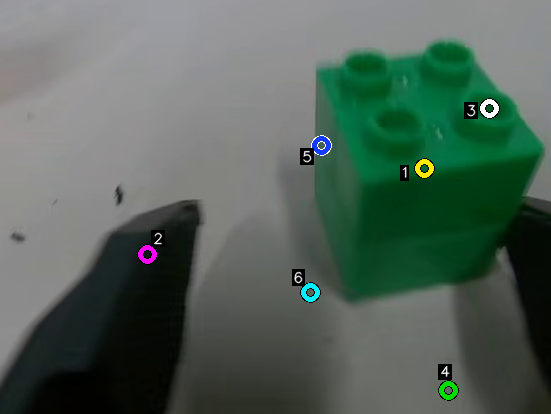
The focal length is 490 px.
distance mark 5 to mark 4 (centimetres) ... 5.3
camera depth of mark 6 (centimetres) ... 10.7
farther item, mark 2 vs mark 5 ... mark 5
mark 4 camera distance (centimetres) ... 9.1
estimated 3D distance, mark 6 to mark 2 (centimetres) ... 4.4
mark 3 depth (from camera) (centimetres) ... 8.1
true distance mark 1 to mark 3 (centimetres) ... 1.8
